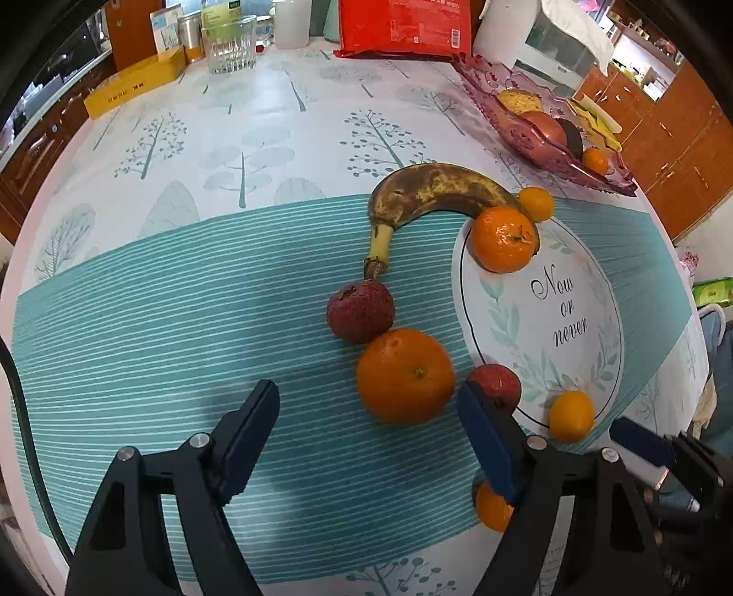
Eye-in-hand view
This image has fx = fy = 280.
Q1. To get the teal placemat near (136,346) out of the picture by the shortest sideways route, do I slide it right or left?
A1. left

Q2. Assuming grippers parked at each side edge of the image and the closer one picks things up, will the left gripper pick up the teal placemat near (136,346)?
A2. yes

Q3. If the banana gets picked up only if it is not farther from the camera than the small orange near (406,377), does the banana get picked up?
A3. no

